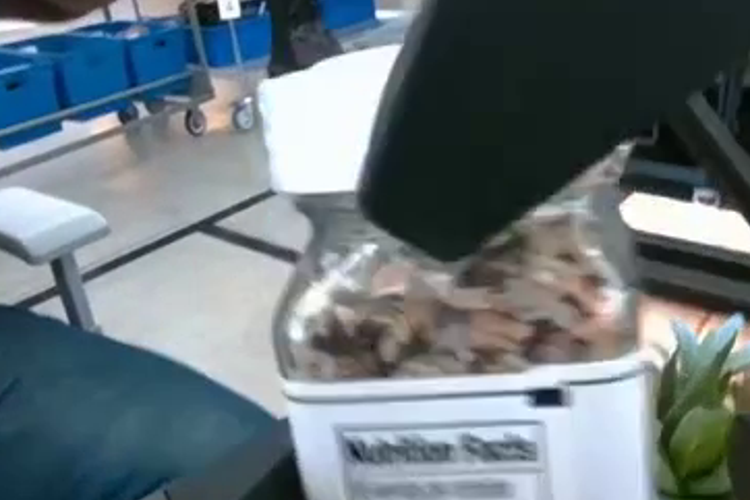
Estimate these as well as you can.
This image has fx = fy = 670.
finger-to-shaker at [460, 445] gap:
3.7 centimeters
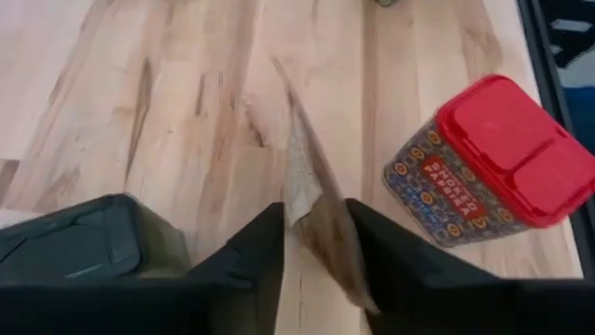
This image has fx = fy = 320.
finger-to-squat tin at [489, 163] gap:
8.1 centimeters
